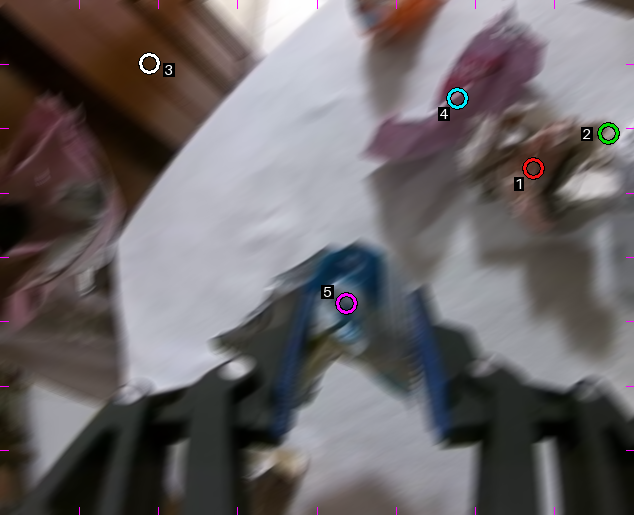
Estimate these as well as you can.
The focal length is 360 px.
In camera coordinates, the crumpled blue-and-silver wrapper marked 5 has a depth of 0.105 m.
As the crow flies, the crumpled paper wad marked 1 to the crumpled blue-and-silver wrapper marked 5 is 0.112 m.
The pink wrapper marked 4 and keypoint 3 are 0.689 m apart.
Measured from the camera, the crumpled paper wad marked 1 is 0.142 m away.
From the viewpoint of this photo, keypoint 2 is 0.133 m away.
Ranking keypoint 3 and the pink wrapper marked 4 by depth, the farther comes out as keypoint 3.
